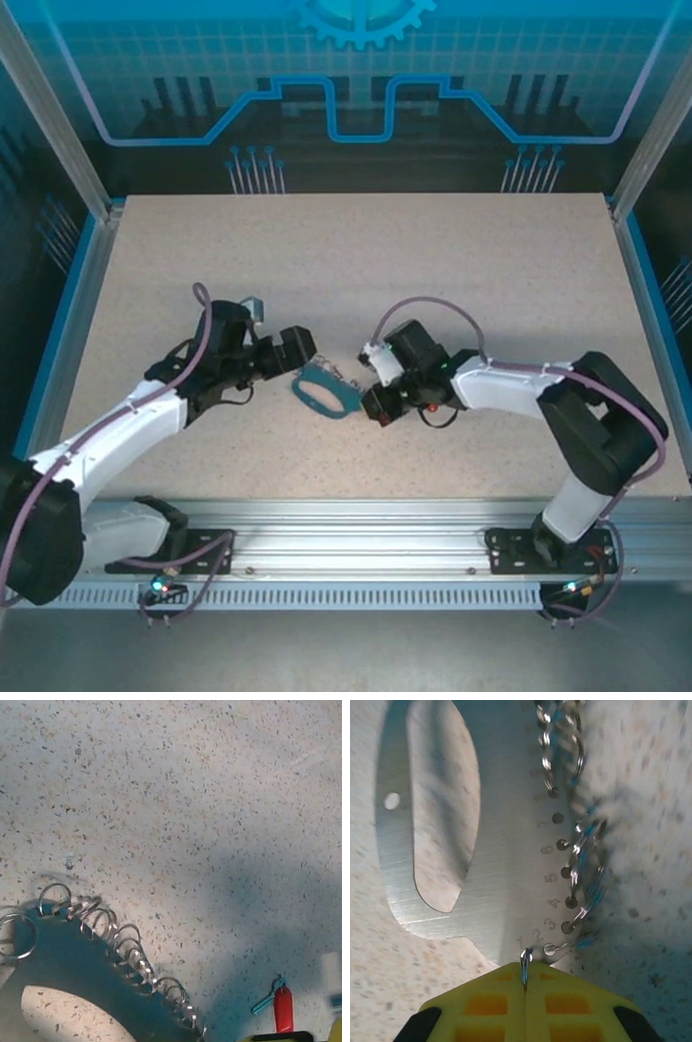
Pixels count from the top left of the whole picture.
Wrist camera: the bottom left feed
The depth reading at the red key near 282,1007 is 0.32 metres.
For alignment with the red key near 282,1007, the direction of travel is right.
